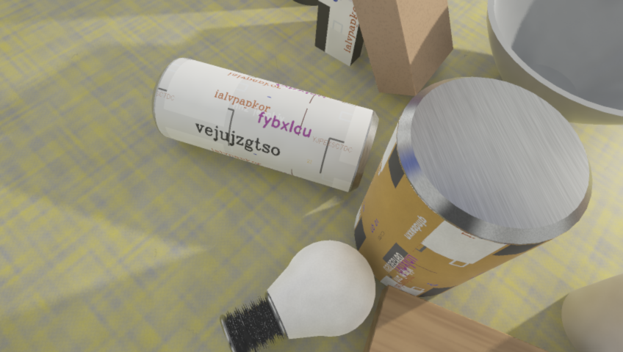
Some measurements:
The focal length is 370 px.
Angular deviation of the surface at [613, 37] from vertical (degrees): 38 deg
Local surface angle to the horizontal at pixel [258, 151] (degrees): 73 deg
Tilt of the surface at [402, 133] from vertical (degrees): 45 deg
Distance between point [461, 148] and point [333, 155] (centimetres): 8.4 cm
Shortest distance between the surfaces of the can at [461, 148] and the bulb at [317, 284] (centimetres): 0.5 cm
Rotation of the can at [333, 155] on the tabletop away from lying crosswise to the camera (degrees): 17 deg
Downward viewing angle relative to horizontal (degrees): 62 deg
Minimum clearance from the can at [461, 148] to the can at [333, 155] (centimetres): 0.6 cm
